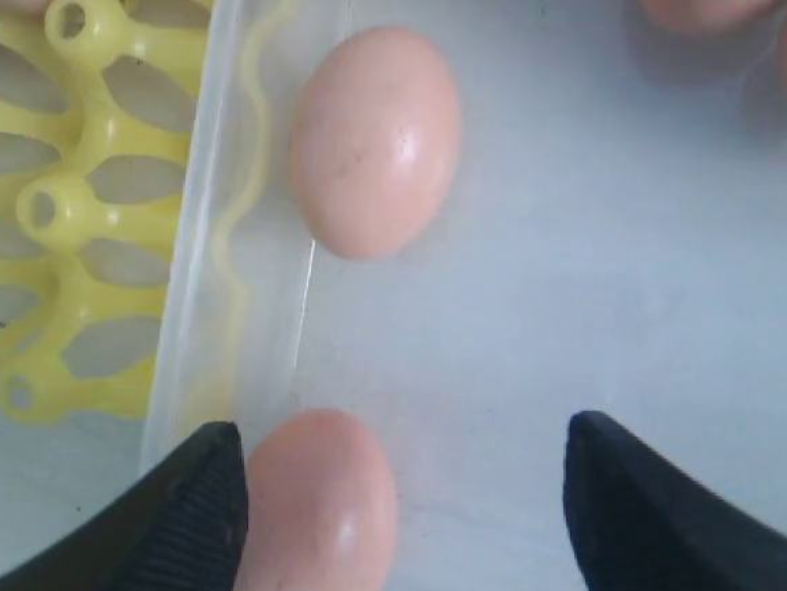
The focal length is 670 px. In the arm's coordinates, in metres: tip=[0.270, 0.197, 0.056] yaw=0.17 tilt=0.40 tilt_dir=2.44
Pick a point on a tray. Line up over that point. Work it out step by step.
Tray: at (71, 210)
Spot straight below the gripper: (463, 387)
Error right in the picture ≈ -0.094 m
Error up in the picture ≈ 0.047 m
Picture right, in the arm's axes = (cos(yaw), sin(yaw)) = (cos(0.17), sin(0.17)) = (0.986, 0.169)
Picture up, in the arm's axes = (-sin(yaw), cos(yaw)) = (-0.169, 0.986)
Move = error right × picture right + error up × picture up = -0.094 × (0.986, 0.169) + 0.047 × (-0.169, 0.986) = (-0.101, 0.030) m
Target = tip + move = (0.270, 0.197) + (-0.101, 0.030) = (0.169, 0.227) m
Length of the move = √((-0.101)² + 0.030²) = 0.105 m
Lined up to begin with (within 0.02 m)? 0.105 ≥ 0.02, so no
